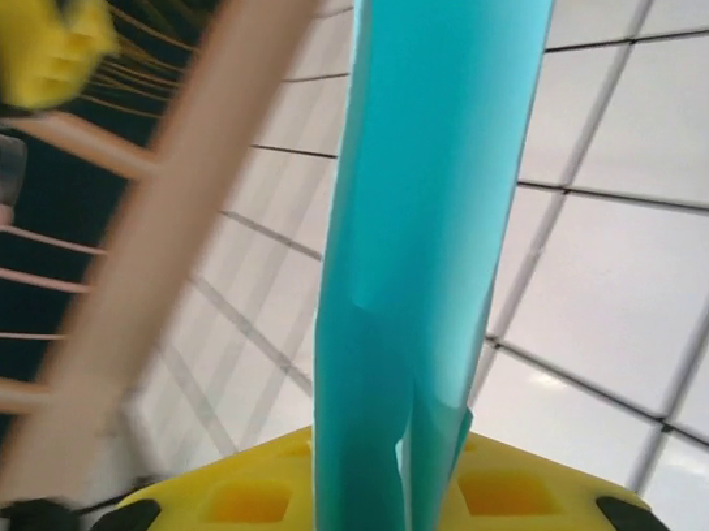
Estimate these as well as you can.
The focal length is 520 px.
Which one is closer to the lens, pixel [330, 29] or the folded paper at pixel [429, 199], in this image?
The folded paper at pixel [429, 199]
Pixel [142, 137] and pixel [516, 267]: which is further from the camera?
Pixel [142, 137]
Can you tell how far pixel [155, 410] is from the camera in mm?
Around 655 mm
Is pixel [112, 463] nearer the camera than pixel [617, 517] is? Write 1 for yes and 0 for no.
0
Please tell me the depth of pixel [273, 444] as seen from the camera. (Unit: mm)
Around 80 mm
